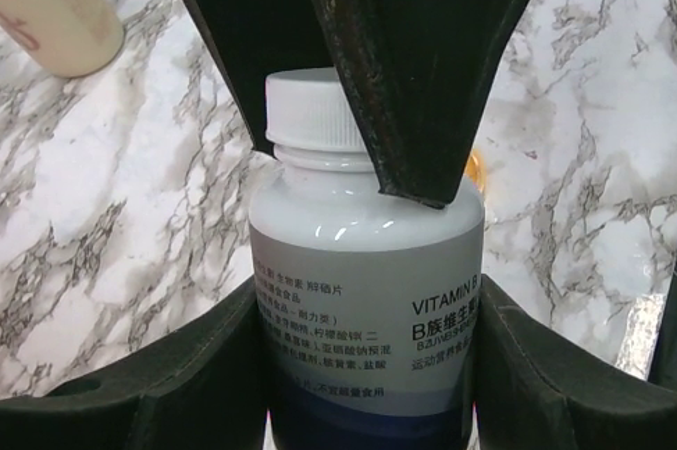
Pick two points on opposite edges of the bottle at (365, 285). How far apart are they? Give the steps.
Actual size: about 4.6 cm
Edge pixels: (256, 285), (478, 285)
Size in the image = 478 - 256 = 222 px
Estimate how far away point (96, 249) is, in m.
0.39
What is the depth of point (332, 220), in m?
0.10
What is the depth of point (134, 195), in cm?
40.6
